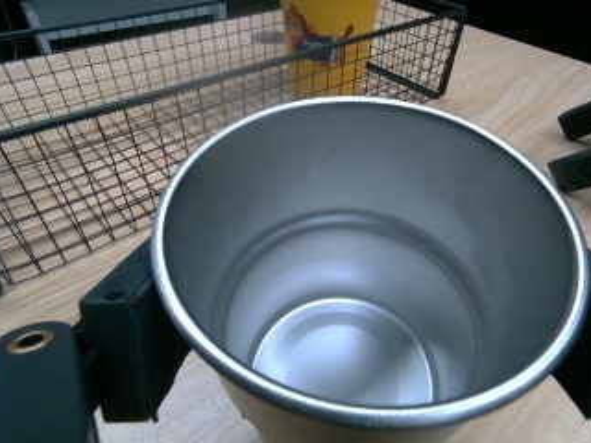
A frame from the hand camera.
Question: In this picture, how far from the camera is the spot at 305,419? A rough figure will do.
Answer: Close to 2 inches.

Question: Next, the distance between the spot at 159,421 and the spot at 242,106. A rough figure will do.
Answer: My estimate is 10 inches.

Question: The spot at 215,69 is how far from the spot at 305,419? A rough figure will do.
Answer: Estimated: 16 inches.

Question: Tell me which of the spot at 242,106 and the spot at 215,69 sits nearer to the lens.
Answer: I'd say the spot at 242,106.

